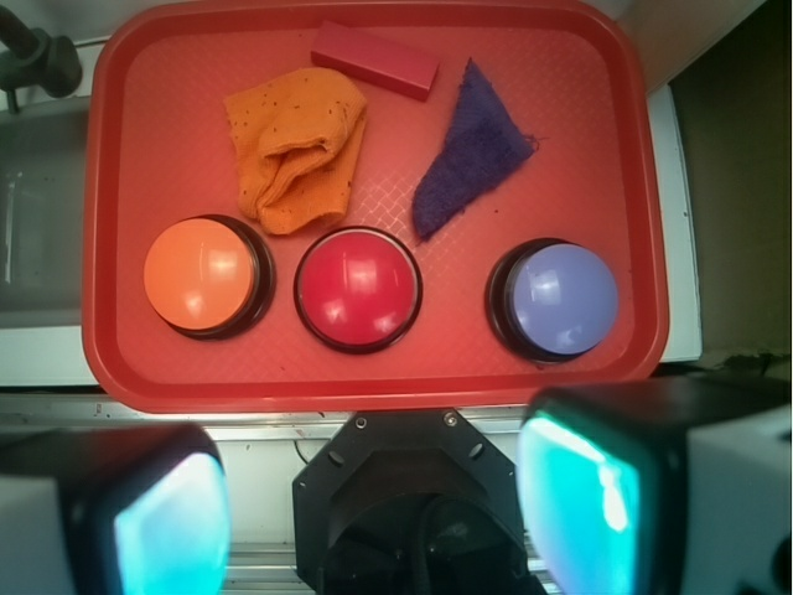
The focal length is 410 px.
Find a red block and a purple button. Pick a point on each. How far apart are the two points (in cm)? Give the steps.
Red block: at (374, 58), depth ~ 30.8 cm
Purple button: at (560, 298), depth ~ 26.9 cm
Gap in the image plane ~ 22.3 cm
Depth gap = 30.8 - 26.9 = 3.9 cm
Straight-line distance = sqrt(gap in the image plane**2 + depth gap**2) = sqrt(22.3**2 + 3.9**2) = 22.6 cm
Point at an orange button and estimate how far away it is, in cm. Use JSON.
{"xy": [205, 274], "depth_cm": 27.0}
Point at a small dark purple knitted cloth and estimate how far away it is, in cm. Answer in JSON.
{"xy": [467, 151], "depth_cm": 31.3}
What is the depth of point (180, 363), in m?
0.30
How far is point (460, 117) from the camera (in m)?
0.31
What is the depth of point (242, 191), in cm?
30.4
